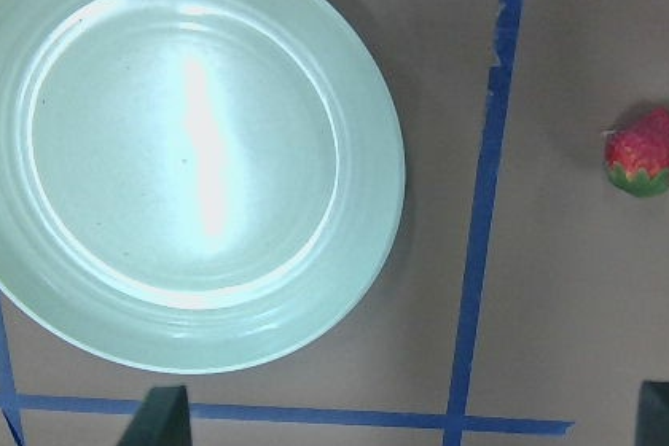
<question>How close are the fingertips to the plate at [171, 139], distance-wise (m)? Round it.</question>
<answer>0.21 m</answer>
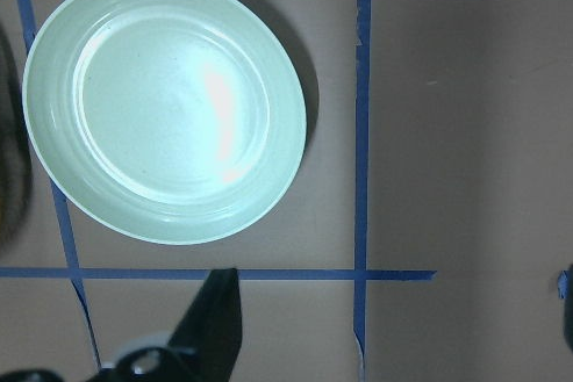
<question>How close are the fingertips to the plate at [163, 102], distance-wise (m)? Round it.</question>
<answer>0.29 m</answer>
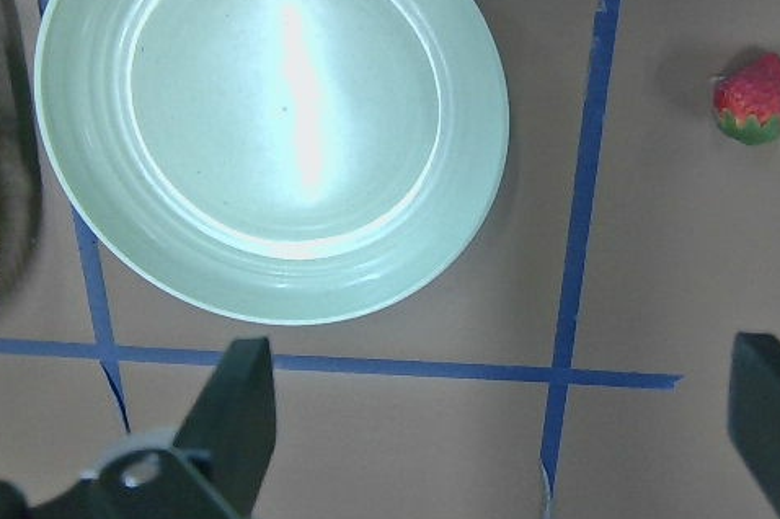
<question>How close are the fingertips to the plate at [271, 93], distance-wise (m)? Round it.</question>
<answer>0.21 m</answer>
